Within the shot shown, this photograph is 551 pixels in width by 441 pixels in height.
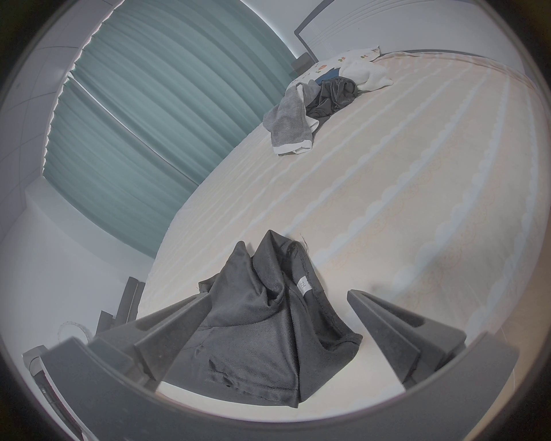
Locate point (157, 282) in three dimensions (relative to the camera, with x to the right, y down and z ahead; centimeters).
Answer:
(-61.1, 31.9, 60.5)

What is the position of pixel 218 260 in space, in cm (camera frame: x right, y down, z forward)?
(-12.9, 8.9, 31.6)

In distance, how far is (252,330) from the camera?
0.539 ft

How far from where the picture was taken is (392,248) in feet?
0.401

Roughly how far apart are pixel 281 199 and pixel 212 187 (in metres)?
0.640

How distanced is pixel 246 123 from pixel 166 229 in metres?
1.737

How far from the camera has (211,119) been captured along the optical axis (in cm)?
120.7

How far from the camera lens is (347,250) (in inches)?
6.07

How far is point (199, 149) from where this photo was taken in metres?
1.346

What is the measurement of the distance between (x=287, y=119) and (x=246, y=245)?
1.070ft

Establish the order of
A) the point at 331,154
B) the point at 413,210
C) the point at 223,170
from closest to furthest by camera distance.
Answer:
the point at 413,210
the point at 331,154
the point at 223,170

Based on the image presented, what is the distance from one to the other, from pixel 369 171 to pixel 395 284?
156mm

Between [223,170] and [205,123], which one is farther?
[205,123]

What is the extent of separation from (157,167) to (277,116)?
163.4 centimetres

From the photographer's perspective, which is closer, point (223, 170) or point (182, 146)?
point (223, 170)

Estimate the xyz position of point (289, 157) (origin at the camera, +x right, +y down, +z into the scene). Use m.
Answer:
(0.035, -0.168, 0.378)

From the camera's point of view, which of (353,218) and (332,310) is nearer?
(332,310)

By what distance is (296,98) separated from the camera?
1.029 feet

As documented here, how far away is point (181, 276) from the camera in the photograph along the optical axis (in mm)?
416

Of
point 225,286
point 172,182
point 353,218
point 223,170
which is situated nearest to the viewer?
point 353,218

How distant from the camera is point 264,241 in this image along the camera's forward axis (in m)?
0.207

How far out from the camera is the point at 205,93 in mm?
1036

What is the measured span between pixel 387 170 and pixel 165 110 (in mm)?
1769
